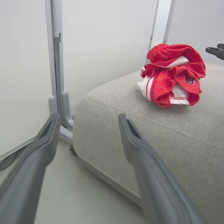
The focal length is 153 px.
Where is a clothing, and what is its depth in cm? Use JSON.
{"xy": [172, 76], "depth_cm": 33.9}
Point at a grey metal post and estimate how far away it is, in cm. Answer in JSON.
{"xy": [57, 62], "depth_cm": 66.6}
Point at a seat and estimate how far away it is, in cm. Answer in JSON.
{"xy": [191, 133], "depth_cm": 31.3}
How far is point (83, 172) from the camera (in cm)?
62.2
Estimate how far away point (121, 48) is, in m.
1.06
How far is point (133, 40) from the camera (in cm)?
114.6
